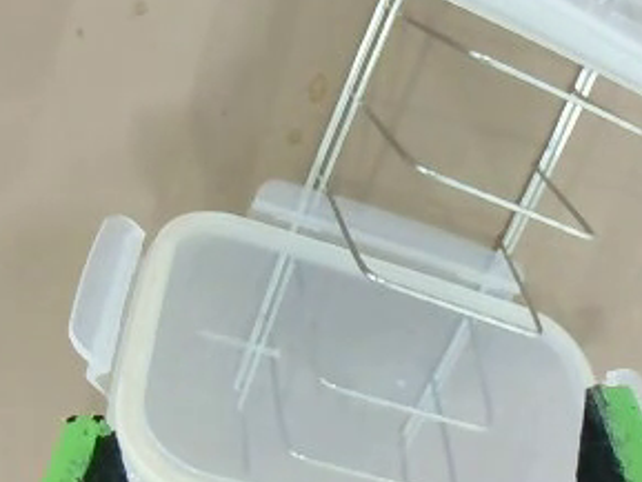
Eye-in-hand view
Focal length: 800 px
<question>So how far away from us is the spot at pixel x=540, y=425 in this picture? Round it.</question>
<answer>~29 centimetres</answer>
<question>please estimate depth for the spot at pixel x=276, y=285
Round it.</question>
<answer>~30 centimetres</answer>
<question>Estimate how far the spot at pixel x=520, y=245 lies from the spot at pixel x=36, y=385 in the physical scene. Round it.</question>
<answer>~24 centimetres</answer>
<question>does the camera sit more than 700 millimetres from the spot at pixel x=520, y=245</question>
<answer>nope</answer>
